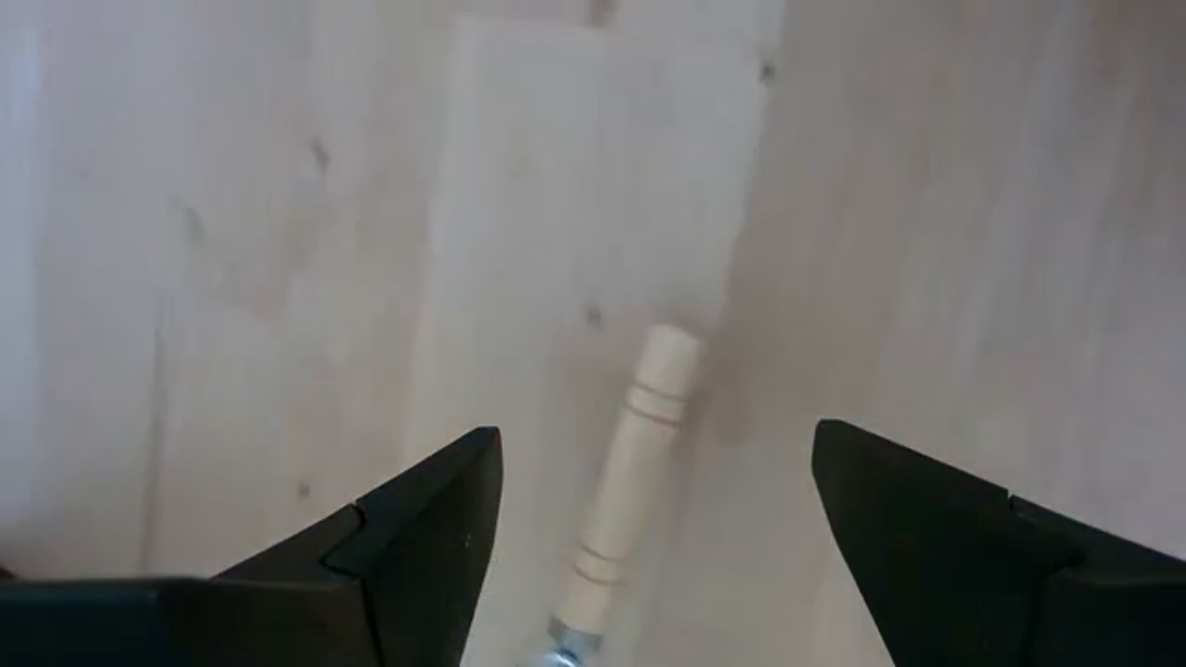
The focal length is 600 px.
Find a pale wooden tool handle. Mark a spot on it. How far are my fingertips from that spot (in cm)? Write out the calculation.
Where the fingertips would meet: at (653, 443), depth ~ 11.0 cm
Pale wooden tool handle: at (664, 373), depth ~ 17.6 cm
Ahead = object depth - fingertip depth = 17.6 - 11.0 = 6.6 cm
Right of the fingertips ~ 0.9 cm
Down from the fingertips ~ -0.9 cm
Total distance = sqrt(ahead**2 + right**2 + down**2) = sqrt(6.6**2 + 0.9**2 + (-0.9)**2) = 6.7 cm
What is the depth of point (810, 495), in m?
0.18
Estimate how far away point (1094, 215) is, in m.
0.16
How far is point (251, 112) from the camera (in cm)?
18.9
